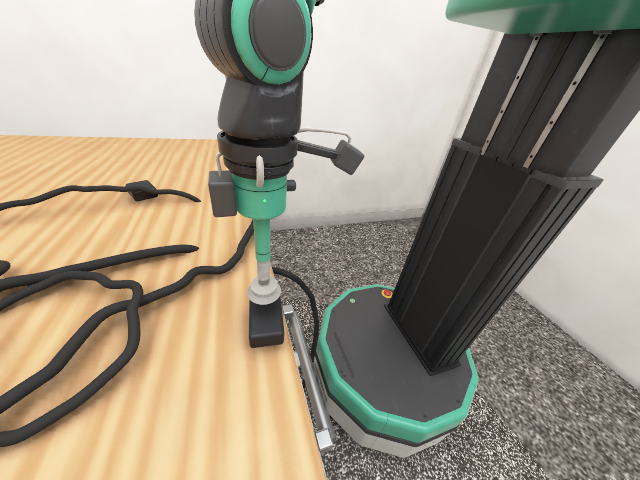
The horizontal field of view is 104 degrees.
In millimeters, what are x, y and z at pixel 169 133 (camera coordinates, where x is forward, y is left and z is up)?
(1293, 778, 550)

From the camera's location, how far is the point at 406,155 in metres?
1.835

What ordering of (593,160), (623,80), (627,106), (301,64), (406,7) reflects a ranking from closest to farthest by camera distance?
(301,64) → (623,80) → (627,106) → (593,160) → (406,7)

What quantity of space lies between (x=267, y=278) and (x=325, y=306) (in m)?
1.035

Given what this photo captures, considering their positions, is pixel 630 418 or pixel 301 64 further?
pixel 630 418

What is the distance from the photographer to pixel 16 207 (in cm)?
52.0

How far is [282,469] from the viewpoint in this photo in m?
0.233

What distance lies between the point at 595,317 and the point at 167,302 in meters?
1.800

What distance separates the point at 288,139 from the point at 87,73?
4.720ft

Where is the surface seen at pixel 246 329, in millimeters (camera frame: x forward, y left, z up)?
(346, 102, -124)

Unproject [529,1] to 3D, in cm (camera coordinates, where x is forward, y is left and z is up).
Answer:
(29.6, -24.8, 28.2)

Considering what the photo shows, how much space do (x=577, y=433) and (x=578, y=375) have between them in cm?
30.5

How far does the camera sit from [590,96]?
39.9 cm

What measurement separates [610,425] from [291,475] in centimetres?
146.9

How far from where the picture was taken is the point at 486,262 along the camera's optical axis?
591 mm

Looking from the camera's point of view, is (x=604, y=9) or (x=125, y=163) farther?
(x=125, y=163)

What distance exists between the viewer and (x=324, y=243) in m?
1.758

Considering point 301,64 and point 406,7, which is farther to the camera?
point 406,7

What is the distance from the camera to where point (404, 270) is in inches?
34.93

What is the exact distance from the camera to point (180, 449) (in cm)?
23.7

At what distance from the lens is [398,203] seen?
82.07 inches

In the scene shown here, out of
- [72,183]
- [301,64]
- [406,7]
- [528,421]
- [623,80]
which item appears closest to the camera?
[301,64]

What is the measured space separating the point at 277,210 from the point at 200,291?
9.14 inches
